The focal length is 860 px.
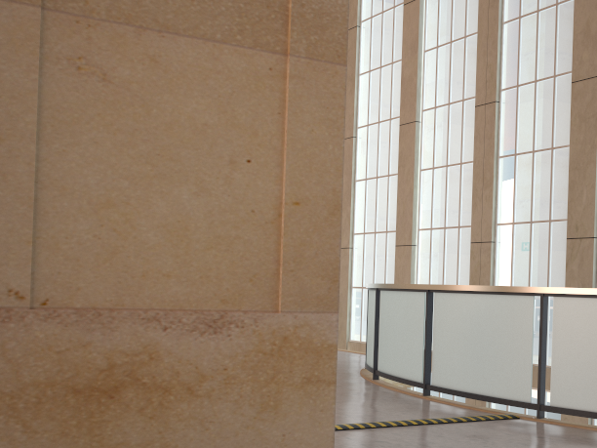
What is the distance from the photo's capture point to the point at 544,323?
11.3 metres

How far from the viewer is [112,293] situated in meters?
6.30

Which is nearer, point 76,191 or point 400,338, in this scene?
point 76,191

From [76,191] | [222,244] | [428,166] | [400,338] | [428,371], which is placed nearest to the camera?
[76,191]

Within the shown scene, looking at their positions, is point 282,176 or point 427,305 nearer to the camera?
point 282,176

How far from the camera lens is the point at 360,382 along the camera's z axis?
600 inches

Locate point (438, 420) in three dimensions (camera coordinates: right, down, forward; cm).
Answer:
(177, 248, 1072)

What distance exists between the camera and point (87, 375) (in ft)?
20.2

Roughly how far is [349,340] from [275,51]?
20627 millimetres

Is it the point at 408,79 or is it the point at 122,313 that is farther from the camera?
the point at 408,79

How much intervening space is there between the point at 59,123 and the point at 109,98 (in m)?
0.41

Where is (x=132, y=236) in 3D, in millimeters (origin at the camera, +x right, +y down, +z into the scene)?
(-1212, 97, 6389)

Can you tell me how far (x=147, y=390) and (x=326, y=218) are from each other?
201 cm

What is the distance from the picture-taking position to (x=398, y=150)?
25.4m

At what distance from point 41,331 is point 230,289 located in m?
1.46

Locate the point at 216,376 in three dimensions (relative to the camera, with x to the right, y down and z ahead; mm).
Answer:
(-633, 1170, 6614)

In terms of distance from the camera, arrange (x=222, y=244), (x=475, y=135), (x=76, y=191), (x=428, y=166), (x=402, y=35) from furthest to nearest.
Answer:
1. (x=402, y=35)
2. (x=428, y=166)
3. (x=475, y=135)
4. (x=222, y=244)
5. (x=76, y=191)

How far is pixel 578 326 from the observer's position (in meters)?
10.9

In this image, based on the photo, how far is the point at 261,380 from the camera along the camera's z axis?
6796 mm

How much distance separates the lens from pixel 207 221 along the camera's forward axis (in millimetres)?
6679

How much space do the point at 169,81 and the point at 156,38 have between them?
0.32 meters

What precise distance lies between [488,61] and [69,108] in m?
17.2

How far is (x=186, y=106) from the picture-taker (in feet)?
21.8
